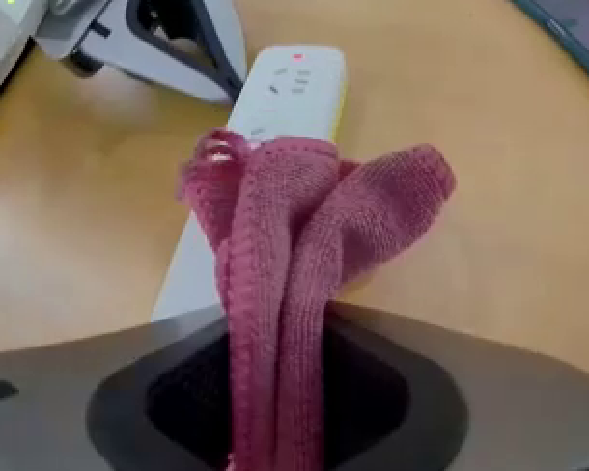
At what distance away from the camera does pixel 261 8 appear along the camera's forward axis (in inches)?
8.19

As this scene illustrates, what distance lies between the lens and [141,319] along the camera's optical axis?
6.54 inches

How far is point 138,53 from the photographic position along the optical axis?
0.133 m

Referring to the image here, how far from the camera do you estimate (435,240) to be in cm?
13.9

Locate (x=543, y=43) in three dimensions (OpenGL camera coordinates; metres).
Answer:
(0.179, 0.120, -0.139)

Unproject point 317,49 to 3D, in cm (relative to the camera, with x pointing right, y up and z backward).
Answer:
(1.4, 10.5, -14.4)

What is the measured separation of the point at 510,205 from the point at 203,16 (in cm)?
20.2

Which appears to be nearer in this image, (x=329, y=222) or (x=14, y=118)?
(x=329, y=222)

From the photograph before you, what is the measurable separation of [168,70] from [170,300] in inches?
4.92

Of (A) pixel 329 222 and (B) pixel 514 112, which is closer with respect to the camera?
(A) pixel 329 222

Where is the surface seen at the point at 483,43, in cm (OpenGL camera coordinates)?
(13.3, 12.2, -15.1)

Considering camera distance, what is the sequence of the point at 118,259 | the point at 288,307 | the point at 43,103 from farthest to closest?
the point at 43,103 → the point at 118,259 → the point at 288,307

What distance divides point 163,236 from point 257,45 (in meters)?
0.160

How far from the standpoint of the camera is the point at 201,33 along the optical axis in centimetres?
14.4

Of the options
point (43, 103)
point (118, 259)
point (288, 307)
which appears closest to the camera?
point (288, 307)

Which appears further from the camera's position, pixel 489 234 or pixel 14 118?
pixel 14 118

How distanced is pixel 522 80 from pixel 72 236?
13.03 inches

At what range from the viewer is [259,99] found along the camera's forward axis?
0.143 metres

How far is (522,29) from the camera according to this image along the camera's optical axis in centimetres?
14.5

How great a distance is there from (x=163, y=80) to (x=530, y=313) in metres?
0.227

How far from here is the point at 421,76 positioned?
15.6cm

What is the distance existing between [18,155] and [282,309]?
35.4 centimetres

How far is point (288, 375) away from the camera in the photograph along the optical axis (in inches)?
3.45
